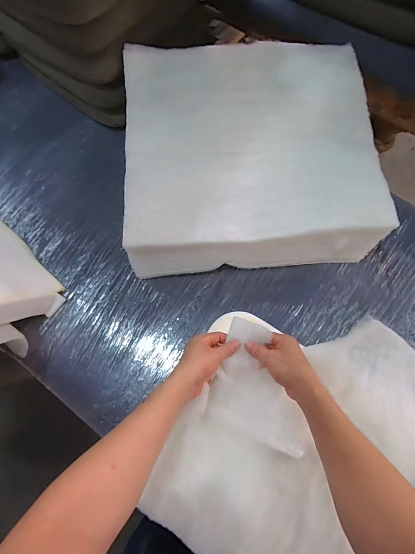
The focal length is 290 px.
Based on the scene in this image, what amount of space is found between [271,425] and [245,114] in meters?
0.637

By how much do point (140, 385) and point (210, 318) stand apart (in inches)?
8.42

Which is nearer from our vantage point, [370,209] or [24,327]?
[370,209]

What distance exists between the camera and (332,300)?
67.3 centimetres

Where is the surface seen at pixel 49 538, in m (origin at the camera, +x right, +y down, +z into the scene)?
(-0.160, 0.264, 0.289)

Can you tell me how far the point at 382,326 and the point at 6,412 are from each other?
4.881ft

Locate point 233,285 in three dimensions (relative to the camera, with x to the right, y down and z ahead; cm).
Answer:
(6.4, 2.2, 68.7)

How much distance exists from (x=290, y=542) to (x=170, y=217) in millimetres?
615

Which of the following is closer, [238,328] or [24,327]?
[238,328]

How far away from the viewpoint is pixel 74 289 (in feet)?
2.260

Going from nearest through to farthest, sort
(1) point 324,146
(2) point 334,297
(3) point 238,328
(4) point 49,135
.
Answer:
(3) point 238,328 → (1) point 324,146 → (2) point 334,297 → (4) point 49,135

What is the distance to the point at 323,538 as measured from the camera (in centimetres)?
49.1

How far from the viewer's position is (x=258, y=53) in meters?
0.640

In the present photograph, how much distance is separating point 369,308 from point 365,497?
430mm

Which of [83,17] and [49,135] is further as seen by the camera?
[49,135]

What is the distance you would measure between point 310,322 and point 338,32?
765 mm

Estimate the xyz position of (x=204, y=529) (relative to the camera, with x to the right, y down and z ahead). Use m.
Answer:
(-0.006, 0.434, 0.492)

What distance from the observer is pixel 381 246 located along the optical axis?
712 mm

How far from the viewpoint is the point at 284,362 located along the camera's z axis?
1.543 ft

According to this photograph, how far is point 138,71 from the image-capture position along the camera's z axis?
64.3cm

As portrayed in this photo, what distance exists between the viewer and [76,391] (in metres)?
0.624

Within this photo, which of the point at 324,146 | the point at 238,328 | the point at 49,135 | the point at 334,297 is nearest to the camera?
the point at 238,328

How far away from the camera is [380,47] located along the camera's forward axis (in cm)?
73.8
